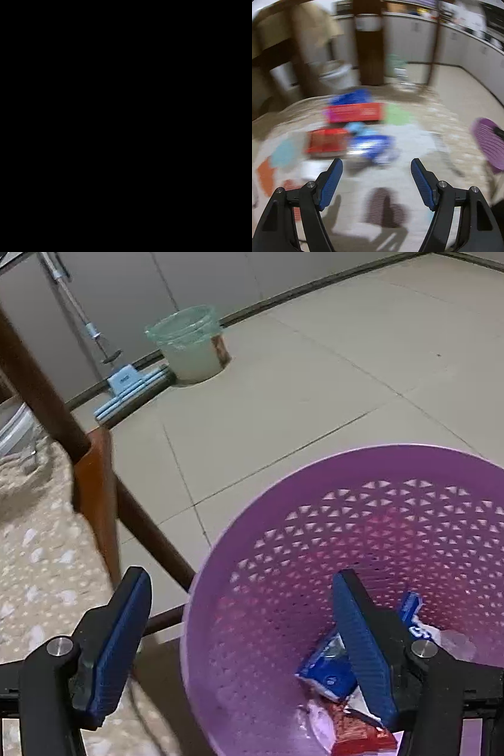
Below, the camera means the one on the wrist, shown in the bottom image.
**Question:** Give the 3D distance separating the table at (42, 565) and the purple basket at (486, 485). (Unit: mm) Return JSON.
**Answer:** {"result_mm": 296}

**Question:** Give the 3D distance separating the mop at (127, 389) and the green bucket at (190, 342). (Unit: mm) Return JSON.
**Answer:** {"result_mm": 291}

**Question:** Give the 3D distance separating the blue wrapper at (327, 670) and the red wrapper at (361, 736). (Unit: mm) Return JSON.
**Answer:** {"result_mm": 79}

**Question:** I'm curious how wide the green bucket at (190, 342) is. (Unit: mm) Return JSON.
**Answer:** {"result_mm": 223}

**Question:** In terms of distance to the camera, which is greater: the purple basket at (486, 485) or the blue wrapper at (327, 670)? Return JSON.
**Answer:** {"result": "blue wrapper"}

